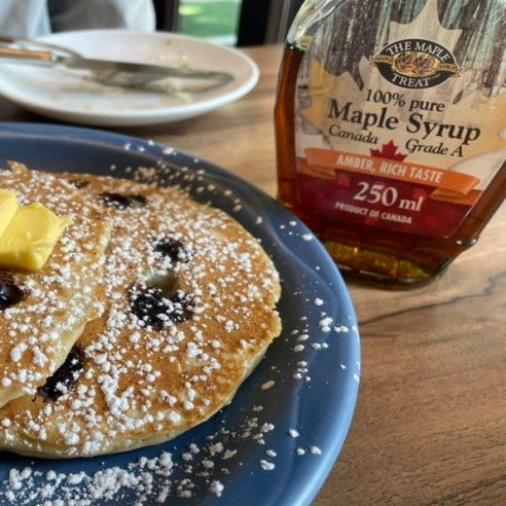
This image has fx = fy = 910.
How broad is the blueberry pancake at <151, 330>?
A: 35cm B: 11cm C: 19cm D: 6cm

B

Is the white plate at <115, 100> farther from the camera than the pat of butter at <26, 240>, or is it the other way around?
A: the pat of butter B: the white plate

B

